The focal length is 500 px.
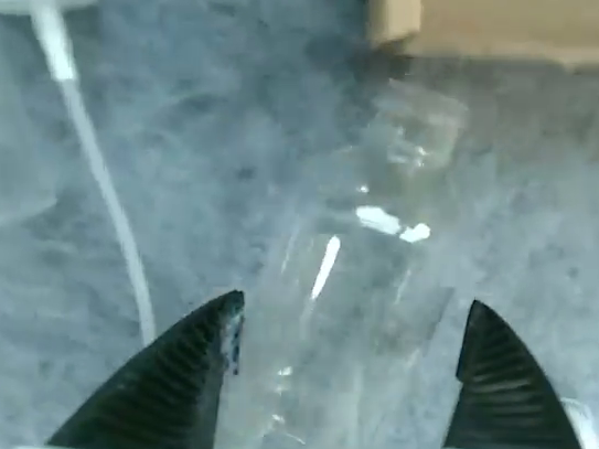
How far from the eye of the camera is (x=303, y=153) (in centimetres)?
12.5

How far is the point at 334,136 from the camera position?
0.12m

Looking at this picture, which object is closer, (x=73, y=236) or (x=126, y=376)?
(x=126, y=376)

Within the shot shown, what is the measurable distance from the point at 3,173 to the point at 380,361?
0.376 ft

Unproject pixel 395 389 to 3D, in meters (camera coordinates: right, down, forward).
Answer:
(0.028, 0.048, 0.145)

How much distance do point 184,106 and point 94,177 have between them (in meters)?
0.03

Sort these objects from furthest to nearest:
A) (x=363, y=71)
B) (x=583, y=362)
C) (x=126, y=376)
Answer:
1. (x=583, y=362)
2. (x=363, y=71)
3. (x=126, y=376)

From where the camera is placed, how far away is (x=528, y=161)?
122 millimetres

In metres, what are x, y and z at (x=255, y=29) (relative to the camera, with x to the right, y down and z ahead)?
(-0.010, -0.046, 0.116)

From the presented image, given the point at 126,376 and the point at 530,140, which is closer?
the point at 126,376

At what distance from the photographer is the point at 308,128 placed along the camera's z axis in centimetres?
12.3

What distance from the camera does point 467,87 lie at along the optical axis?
0.384 feet

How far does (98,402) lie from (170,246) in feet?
0.18

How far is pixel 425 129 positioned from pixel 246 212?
50 millimetres

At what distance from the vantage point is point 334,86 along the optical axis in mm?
119

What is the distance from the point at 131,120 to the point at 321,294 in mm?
67

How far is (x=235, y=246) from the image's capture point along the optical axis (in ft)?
0.44

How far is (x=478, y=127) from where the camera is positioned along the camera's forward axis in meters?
0.12

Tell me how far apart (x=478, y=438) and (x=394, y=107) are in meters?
0.07

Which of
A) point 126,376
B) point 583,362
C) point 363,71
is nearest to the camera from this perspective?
point 126,376

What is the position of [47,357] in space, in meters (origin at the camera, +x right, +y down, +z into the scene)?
(-0.075, 0.040, 0.150)

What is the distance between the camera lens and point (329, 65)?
0.12 m
